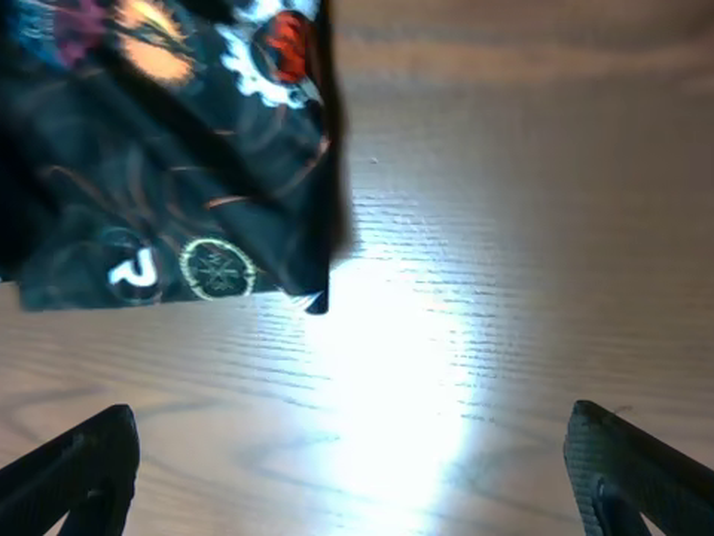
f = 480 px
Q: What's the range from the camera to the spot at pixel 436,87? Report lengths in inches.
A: around 8 inches
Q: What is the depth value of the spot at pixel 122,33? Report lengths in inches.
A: around 8 inches
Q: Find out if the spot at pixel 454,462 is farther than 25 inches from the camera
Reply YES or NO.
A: NO
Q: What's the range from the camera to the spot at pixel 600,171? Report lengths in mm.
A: around 199 millimetres
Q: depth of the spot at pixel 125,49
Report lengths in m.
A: around 0.21 metres
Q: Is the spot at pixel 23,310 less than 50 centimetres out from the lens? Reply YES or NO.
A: YES
